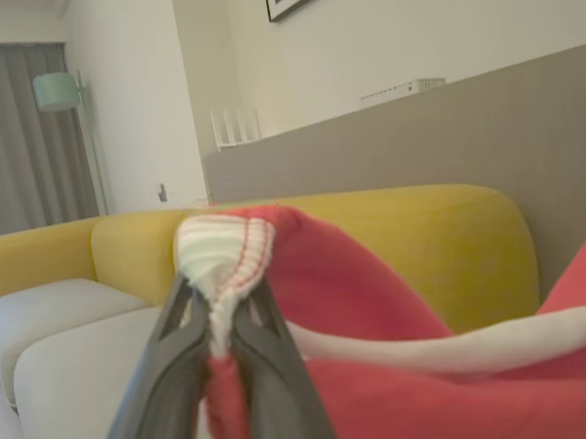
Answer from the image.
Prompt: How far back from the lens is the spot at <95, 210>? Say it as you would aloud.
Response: three hundred forty-five centimetres

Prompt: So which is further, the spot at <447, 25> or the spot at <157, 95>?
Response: the spot at <157, 95>

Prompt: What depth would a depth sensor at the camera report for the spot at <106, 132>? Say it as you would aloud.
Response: two hundred ninety-three centimetres

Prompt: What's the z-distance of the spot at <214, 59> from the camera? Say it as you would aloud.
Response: two hundred one centimetres

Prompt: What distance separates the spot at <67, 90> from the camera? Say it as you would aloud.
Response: two hundred eighty-nine centimetres

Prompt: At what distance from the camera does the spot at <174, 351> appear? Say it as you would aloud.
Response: seven centimetres

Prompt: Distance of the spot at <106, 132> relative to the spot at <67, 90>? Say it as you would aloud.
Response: thirty-nine centimetres

